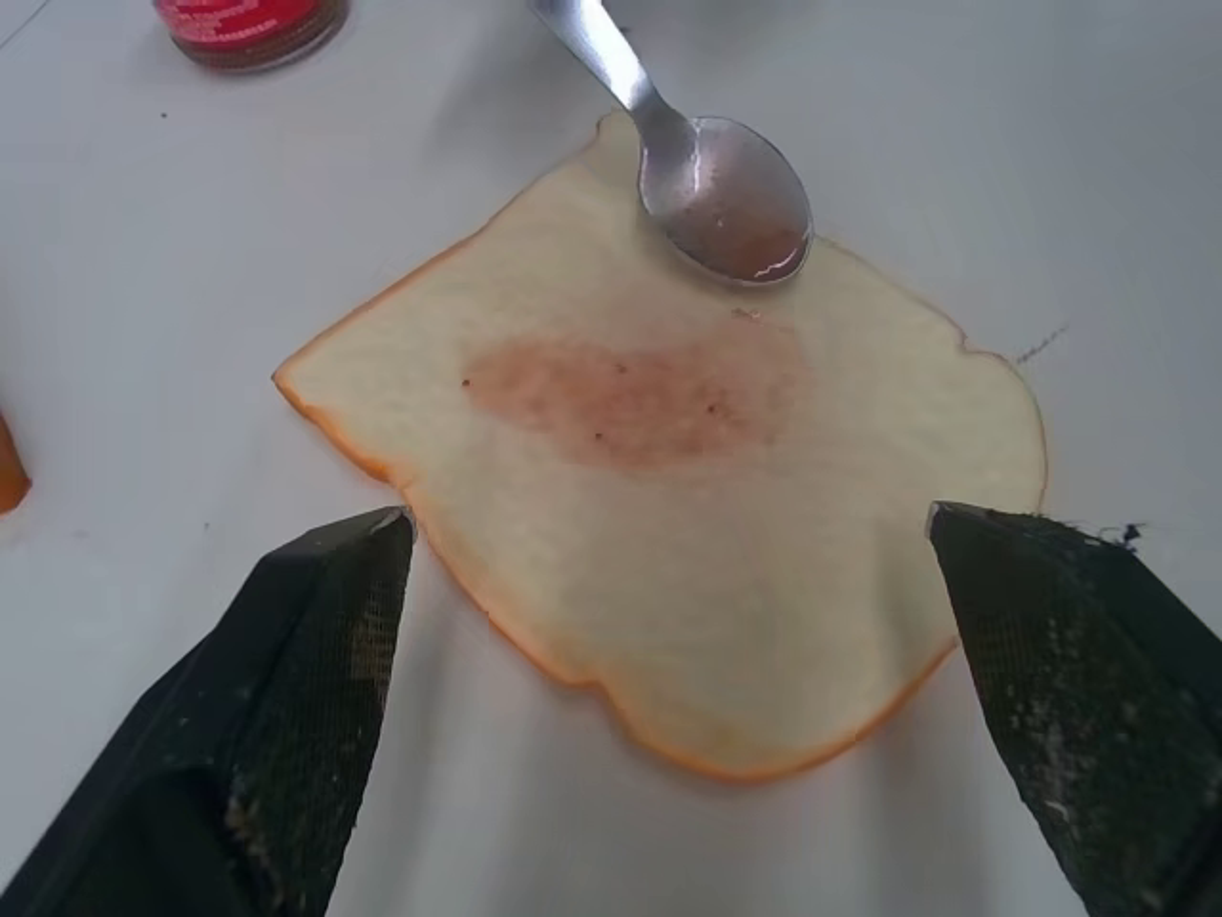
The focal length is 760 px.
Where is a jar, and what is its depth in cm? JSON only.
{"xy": [218, 33], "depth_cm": 22.1}
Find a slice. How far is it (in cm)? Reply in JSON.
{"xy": [676, 476], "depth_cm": 14.6}
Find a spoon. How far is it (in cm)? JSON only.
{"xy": [722, 195], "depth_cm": 16.3}
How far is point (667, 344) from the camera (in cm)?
15.9
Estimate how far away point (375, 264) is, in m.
0.189
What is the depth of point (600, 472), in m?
0.149
